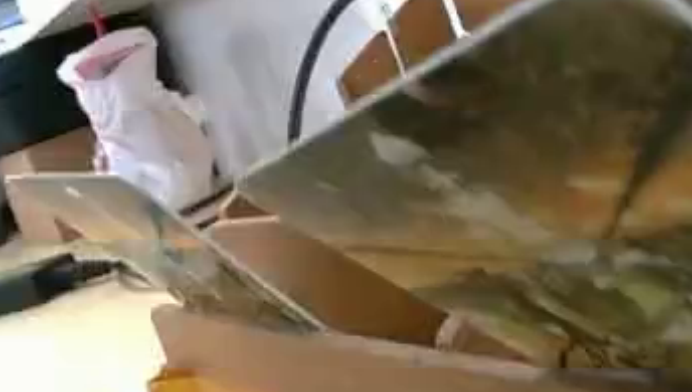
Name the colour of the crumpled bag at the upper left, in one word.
White

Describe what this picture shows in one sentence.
Flat panels with mottled green and brown pictures stand in an open cardboard box, with a white bag and a black cable behind them.

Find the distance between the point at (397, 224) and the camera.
around 82 millimeters

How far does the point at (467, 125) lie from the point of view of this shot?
around 62 millimeters

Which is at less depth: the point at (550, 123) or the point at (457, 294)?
the point at (550, 123)

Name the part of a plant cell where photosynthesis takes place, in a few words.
The chloroplast

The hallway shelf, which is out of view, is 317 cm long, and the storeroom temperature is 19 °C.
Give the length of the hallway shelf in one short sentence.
The hallway shelf is 317 cm long.

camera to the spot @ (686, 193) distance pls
around 61 millimeters

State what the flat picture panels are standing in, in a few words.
An open cardboard box

